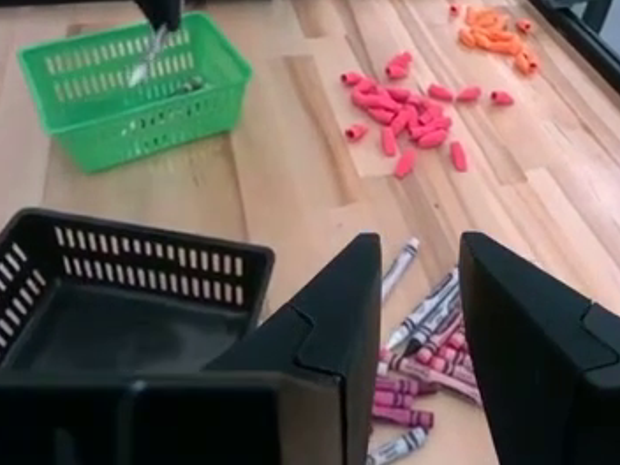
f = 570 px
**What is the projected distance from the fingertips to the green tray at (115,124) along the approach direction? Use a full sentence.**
The gripper's remaining advance to be level with the green tray at (115,124) is 11.4 in.

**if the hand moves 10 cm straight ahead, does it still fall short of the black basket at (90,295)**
Yes

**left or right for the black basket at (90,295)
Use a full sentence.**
With the gripper as reference, the black basket at (90,295) sits to the left.

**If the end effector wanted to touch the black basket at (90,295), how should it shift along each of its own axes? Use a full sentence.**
Using the gripper's own axes, the move from the fingertips to the black basket at (90,295) is 7.4 in to the left, 5.9 in down and 8.1 in forward.

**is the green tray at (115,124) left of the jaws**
Yes

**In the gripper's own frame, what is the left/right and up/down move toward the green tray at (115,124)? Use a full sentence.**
The in-plane displacement from the gripper axis to the green tray at (115,124) amounts to 7.7 in to the left and 2.6 in down.

